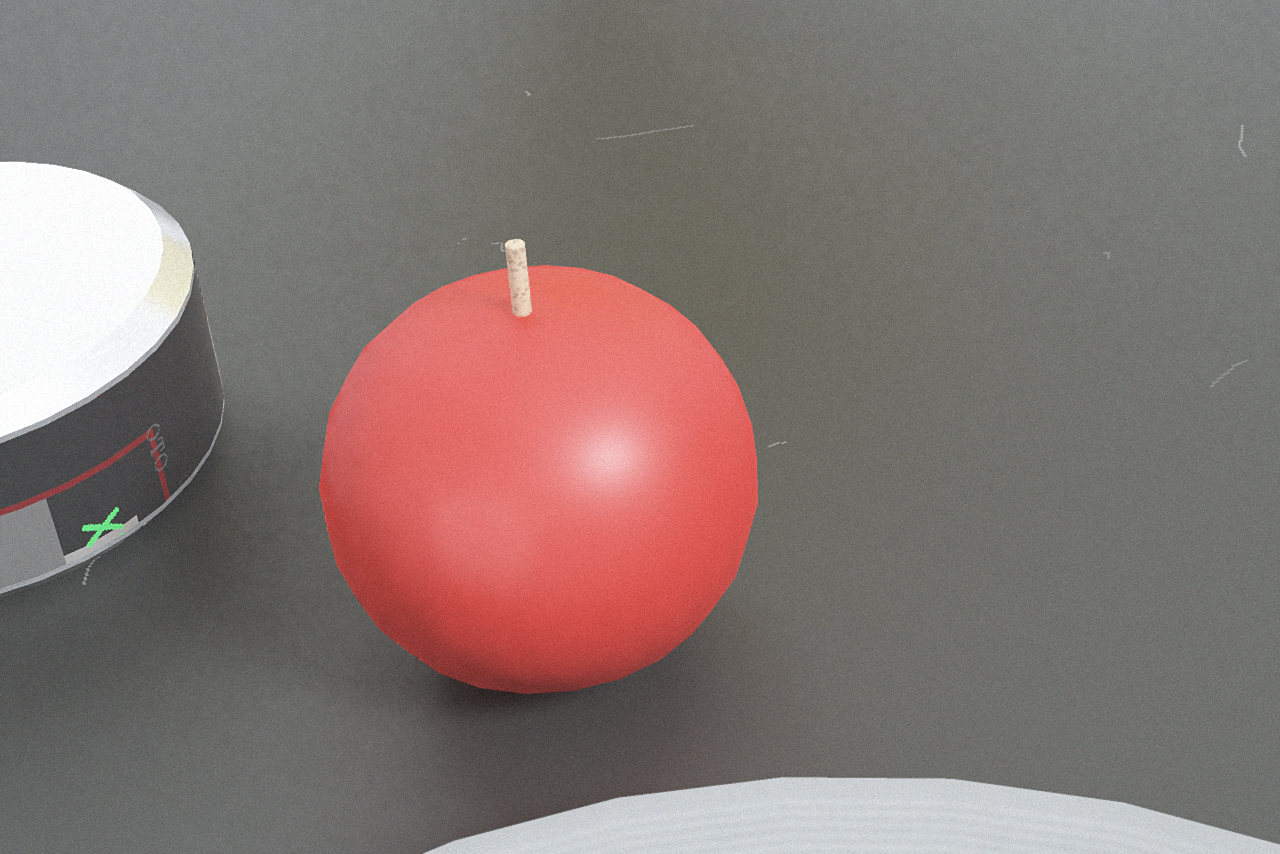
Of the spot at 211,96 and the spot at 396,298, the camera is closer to the spot at 396,298.
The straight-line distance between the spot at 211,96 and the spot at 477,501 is 21.9 cm.
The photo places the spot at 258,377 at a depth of 33.1 cm.
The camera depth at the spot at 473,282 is 25.2 cm.
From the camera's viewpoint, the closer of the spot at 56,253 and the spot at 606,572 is the spot at 606,572.
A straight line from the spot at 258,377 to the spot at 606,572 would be 11.9 cm long.
